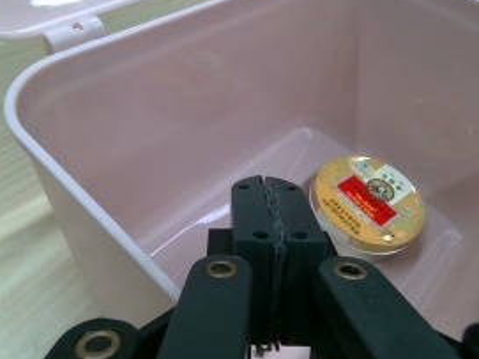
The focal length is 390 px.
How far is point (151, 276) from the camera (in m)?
0.082
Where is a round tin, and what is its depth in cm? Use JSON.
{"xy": [368, 204], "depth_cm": 23.5}
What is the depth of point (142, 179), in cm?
21.0
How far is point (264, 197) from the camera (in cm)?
11.2
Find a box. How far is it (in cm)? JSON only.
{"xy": [297, 73], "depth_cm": 26.6}
